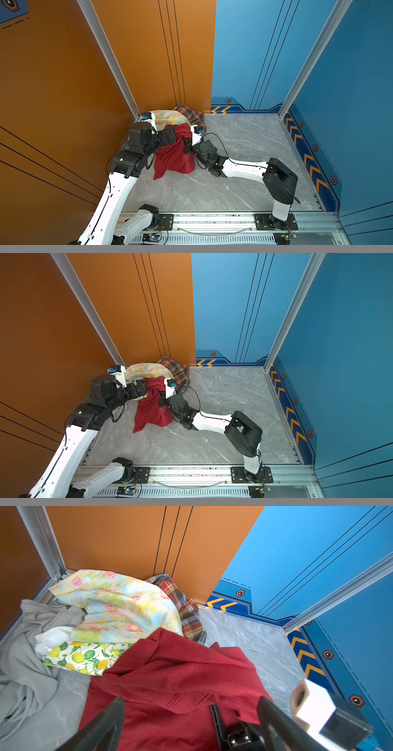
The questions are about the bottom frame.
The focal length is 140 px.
Input: I need to know which of the floral cloth at [118, 605] and the lemon-print cloth at [85, 656] is closer to the gripper fingertips.
Output: lemon-print cloth
